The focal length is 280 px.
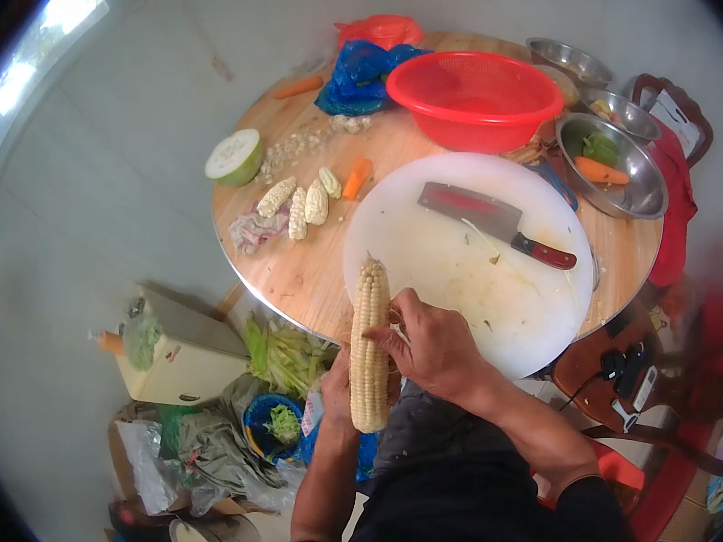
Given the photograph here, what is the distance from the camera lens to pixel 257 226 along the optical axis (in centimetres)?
52.5

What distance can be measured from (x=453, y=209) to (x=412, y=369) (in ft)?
0.945

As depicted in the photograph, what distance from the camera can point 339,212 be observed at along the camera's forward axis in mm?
526

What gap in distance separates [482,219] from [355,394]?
0.329 m

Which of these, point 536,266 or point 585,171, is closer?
point 536,266

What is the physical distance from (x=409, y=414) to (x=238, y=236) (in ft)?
1.535

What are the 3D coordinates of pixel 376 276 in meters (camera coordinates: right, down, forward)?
(0.017, 0.006, 0.300)

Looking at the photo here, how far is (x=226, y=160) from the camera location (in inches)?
21.76

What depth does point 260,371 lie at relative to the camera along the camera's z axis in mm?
985

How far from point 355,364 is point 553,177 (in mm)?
519

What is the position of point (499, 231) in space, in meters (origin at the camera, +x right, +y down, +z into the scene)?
(0.220, -0.064, 0.404)

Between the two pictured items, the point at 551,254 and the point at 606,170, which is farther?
the point at 606,170

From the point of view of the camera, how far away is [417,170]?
501 millimetres

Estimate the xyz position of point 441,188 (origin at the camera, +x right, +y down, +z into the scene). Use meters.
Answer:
(0.141, -0.147, 0.466)

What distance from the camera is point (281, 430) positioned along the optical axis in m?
0.887

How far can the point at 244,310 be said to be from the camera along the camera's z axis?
112.1cm

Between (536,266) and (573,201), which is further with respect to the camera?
(573,201)

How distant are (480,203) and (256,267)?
432mm

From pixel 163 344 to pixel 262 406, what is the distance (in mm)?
403

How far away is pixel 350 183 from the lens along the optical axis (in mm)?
536

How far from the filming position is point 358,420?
30.2 centimetres
